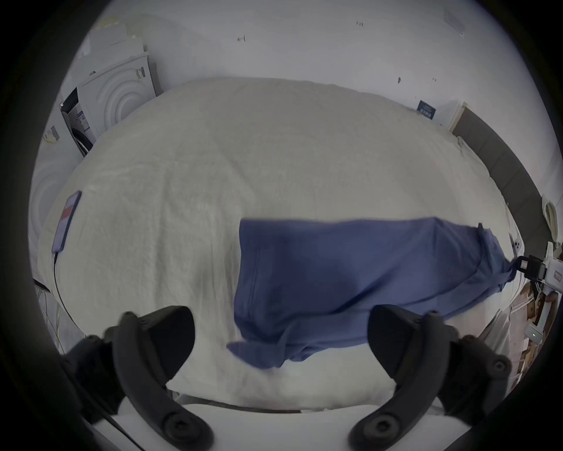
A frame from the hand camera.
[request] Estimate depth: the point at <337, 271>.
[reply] Approx. 16.7 centimetres.
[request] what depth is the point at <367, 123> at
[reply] Approx. 38.7 centimetres.
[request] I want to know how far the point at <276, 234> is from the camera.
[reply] Approx. 18.6 centimetres.
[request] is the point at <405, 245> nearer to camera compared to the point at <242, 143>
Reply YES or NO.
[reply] YES.
